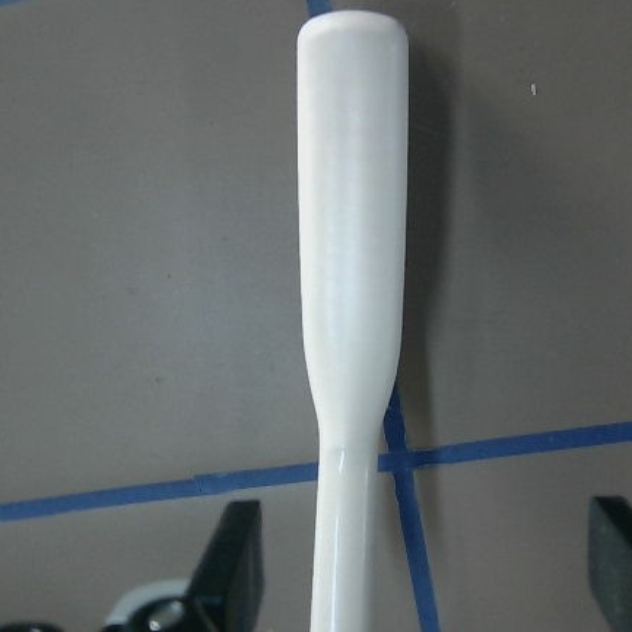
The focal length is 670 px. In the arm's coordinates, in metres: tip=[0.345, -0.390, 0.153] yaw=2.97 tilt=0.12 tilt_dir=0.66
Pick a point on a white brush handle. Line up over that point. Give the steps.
White brush handle: at (352, 62)
Where the gripper would land: (427, 350)
Gap right in the image ≈ -0.025 m
Gap up in the image ≈ 0.119 m
Image right, in the arm's axes = (cos(yaw), sin(yaw)) = (cos(2.97), sin(2.97)) = (-0.985, 0.171)
Image up, in the arm's axes = (-sin(yaw), cos(yaw)) = (-0.171, -0.985)
Move = gap right * image right + gap up * image up = -0.025 * (-0.985, 0.171) + 0.119 * (-0.171, -0.985) = (0.004, -0.121) m
New position = tip + move = (0.345, -0.390) + (0.004, -0.121) = (0.349, -0.511) m
Length of the move = sqrt(0.004^2 + (-0.121)^2) = 0.121 m
Already lined up (within 0.02 m)? 0.121 >= 0.02, so no
